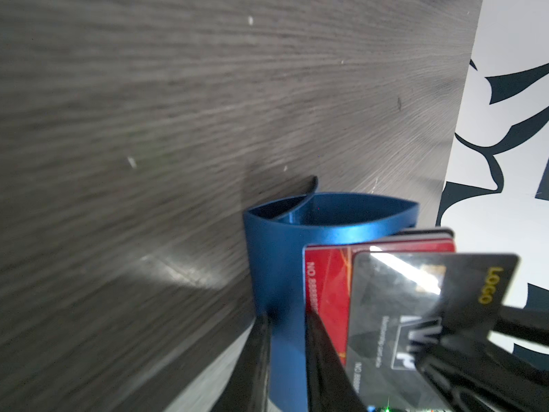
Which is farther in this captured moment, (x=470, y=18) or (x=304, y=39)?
(x=470, y=18)

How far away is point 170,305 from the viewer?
6.9 cm

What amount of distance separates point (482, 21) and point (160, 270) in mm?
555

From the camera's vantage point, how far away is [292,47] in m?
0.08

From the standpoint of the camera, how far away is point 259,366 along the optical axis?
0.07 meters

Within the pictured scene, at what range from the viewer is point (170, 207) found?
62 mm

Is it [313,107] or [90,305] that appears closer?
[90,305]

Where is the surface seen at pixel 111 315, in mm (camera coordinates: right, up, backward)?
(-40, -25, -58)

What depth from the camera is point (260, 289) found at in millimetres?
88

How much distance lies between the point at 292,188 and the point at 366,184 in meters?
0.08

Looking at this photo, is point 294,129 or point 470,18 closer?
point 294,129

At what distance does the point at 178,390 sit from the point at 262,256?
5.0cm

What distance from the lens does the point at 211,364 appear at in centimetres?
8.7

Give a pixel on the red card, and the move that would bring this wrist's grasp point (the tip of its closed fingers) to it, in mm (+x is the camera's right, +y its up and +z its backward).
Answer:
(326, 282), offset (14, 26, 23)

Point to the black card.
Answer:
(401, 296)

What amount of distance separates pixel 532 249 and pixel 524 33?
1.166ft

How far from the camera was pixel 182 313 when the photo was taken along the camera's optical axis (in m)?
0.07

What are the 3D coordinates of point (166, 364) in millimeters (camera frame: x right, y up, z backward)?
(-33, -46, -73)

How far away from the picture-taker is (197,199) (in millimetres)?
67
